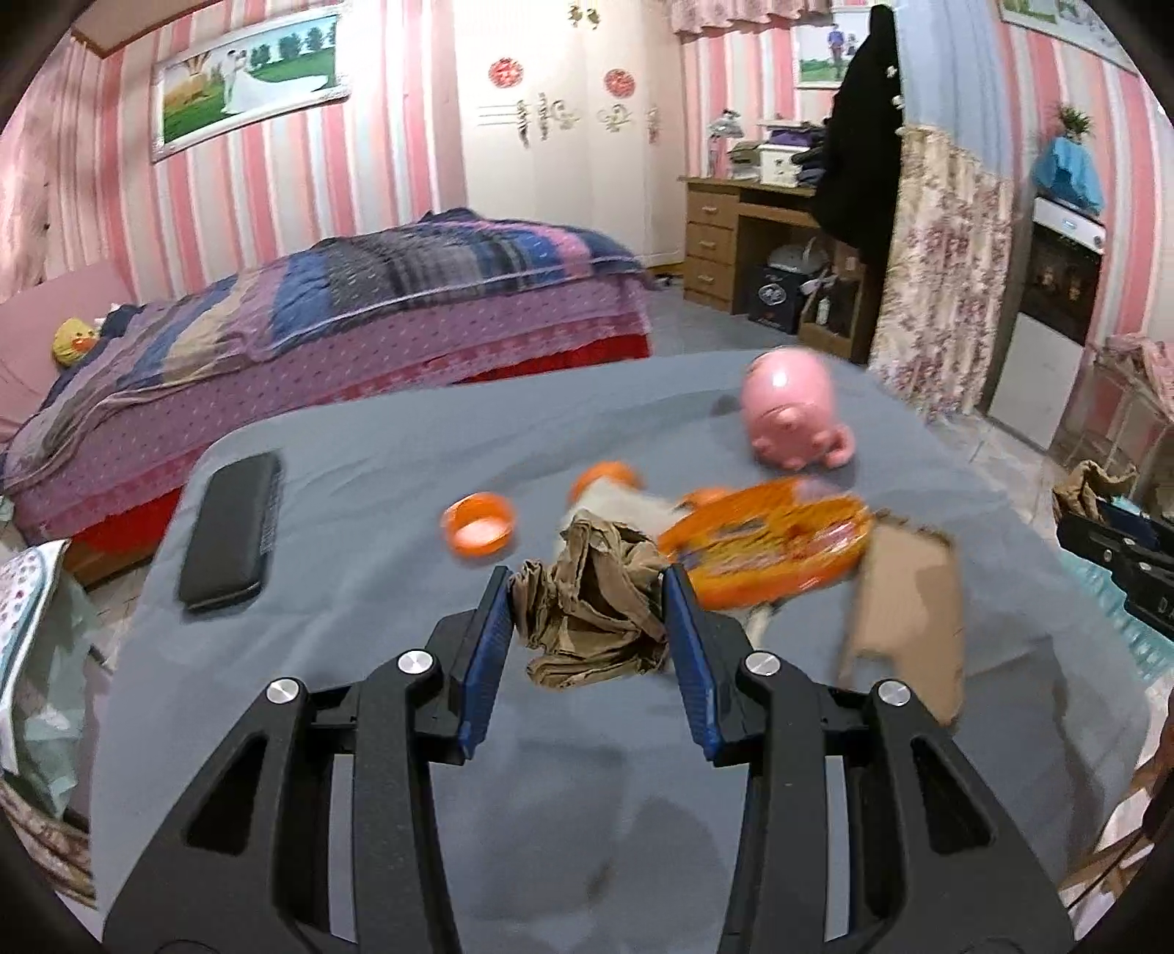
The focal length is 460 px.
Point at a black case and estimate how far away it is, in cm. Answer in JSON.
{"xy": [233, 532], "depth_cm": 25.4}
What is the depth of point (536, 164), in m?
2.169
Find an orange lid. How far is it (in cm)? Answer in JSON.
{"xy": [479, 523], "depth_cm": 27.5}
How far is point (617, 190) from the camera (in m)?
2.507
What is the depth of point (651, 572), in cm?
11.5
